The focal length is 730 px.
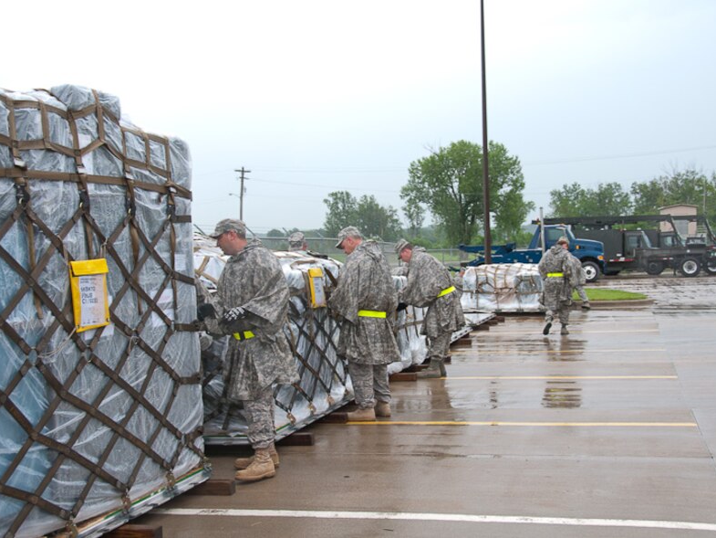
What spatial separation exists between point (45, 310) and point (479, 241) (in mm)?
55756

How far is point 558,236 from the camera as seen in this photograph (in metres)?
32.5

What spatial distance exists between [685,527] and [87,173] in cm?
409

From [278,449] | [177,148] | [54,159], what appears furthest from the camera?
[278,449]

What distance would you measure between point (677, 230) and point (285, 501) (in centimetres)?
3367

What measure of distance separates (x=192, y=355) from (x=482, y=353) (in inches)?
296

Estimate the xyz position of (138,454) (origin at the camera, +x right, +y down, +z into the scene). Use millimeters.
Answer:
(-1405, 1184, 4713)

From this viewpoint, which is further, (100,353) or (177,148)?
(177,148)

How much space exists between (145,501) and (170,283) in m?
1.43

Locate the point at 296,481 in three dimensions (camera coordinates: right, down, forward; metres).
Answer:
(-0.46, 1.60, 5.51)

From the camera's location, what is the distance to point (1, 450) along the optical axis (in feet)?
12.5

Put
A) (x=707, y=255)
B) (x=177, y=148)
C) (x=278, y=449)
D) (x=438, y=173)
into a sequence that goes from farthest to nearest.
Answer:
1. (x=438, y=173)
2. (x=707, y=255)
3. (x=278, y=449)
4. (x=177, y=148)

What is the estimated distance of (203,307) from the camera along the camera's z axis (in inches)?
216

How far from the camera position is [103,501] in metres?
4.40

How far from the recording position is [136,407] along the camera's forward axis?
185 inches

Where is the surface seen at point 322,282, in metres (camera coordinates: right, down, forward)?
(-0.36, 0.14, 7.44)

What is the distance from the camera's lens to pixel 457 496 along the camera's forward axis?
498 centimetres

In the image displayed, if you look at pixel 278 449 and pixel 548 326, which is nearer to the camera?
pixel 278 449

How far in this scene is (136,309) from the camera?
187 inches

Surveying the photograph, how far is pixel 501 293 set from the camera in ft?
63.9

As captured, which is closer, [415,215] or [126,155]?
[126,155]

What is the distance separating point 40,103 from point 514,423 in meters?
4.97

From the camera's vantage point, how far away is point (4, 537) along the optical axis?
12.4 feet
